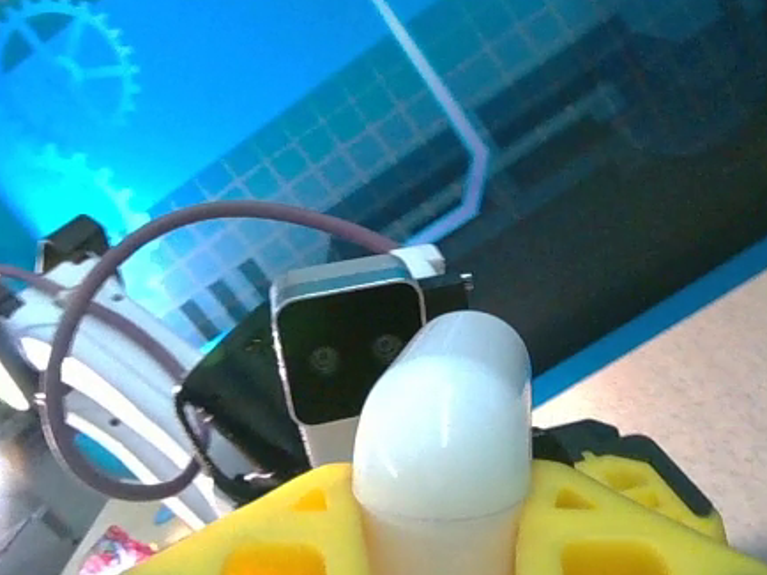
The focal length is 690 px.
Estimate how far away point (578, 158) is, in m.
0.74
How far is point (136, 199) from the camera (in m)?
0.74
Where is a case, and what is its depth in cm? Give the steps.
Position in the image: (442, 429)
Edge pixels: (354, 488), (529, 488)
Span in the image = 529 − 354 = 175 px
Physical span ≈ 2.0 cm
Distance = focal length × physical span ÷ span in the image = 690 × 2.0 ÷ 175 = 7.9 cm
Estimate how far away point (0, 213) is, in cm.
74.4
